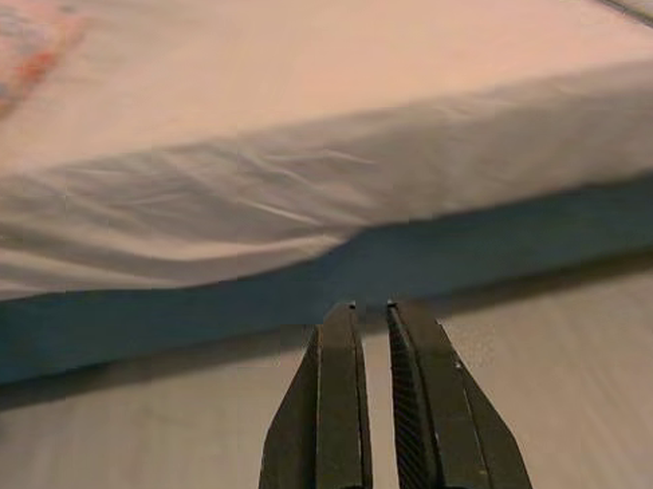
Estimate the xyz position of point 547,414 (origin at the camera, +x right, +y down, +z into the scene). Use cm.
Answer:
(34.9, 26.9, 85.3)

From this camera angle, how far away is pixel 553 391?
34.69 inches

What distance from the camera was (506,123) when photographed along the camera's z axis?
718 millimetres

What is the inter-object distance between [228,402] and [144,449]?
0.501ft

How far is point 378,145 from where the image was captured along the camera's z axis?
0.702 metres

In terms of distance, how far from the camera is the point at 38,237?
688 millimetres

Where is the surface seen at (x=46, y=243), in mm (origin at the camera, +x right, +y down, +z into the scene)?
(-361, -2, 695)

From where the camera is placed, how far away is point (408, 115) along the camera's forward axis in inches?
27.36

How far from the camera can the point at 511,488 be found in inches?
2.65

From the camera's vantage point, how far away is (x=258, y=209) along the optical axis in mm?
724

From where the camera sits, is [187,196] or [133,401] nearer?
[187,196]

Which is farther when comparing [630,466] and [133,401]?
[133,401]

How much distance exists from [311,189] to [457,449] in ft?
2.158

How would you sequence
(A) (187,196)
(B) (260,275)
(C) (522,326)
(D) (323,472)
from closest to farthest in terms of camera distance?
1. (D) (323,472)
2. (A) (187,196)
3. (B) (260,275)
4. (C) (522,326)

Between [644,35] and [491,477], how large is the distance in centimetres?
90.7

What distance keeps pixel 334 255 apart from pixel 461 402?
75.0 centimetres

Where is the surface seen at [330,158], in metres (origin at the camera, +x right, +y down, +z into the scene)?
(0.005, -0.110, 0.699)

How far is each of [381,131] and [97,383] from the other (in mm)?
697

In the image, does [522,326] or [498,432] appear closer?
[498,432]

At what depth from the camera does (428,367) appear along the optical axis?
0.083 meters

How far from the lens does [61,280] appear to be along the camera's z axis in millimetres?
733

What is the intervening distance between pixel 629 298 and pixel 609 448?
31.6 centimetres

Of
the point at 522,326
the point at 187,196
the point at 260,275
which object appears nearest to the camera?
the point at 187,196
